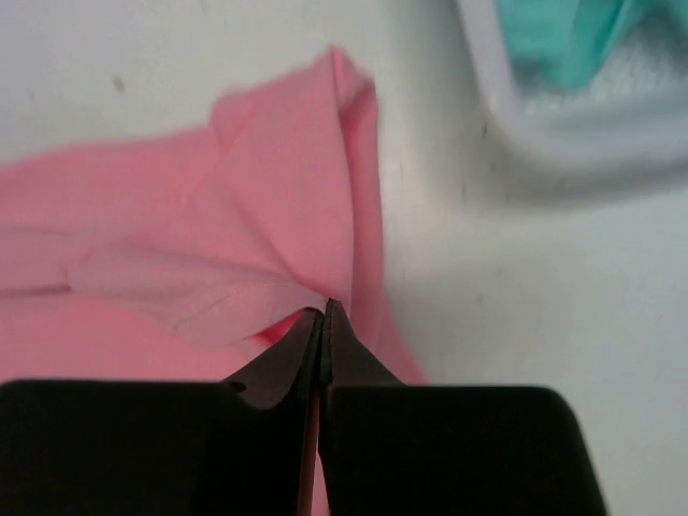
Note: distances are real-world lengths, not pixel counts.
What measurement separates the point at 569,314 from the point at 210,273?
0.227 m

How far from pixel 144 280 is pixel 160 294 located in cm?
1.2

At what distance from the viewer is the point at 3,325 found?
0.857 feet

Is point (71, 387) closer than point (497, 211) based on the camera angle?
Yes

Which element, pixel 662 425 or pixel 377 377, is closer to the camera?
pixel 377 377

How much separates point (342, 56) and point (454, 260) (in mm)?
145

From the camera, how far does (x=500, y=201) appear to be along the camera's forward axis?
26.9 centimetres

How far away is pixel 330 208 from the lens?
0.233 m

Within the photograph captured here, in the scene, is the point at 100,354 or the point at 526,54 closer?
the point at 526,54

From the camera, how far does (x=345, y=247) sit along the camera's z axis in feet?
0.748

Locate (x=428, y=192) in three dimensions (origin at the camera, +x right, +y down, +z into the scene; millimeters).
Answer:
(54, -46, 268)

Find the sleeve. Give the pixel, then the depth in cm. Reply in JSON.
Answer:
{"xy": [290, 204], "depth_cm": 23.5}

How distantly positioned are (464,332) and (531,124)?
0.146 m

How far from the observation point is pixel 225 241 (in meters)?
0.241

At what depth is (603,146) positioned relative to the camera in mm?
178

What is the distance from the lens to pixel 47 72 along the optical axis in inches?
10.26

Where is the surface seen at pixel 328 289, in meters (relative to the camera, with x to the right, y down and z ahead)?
(-0.008, 0.013, 0.220)

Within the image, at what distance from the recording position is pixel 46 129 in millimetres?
262
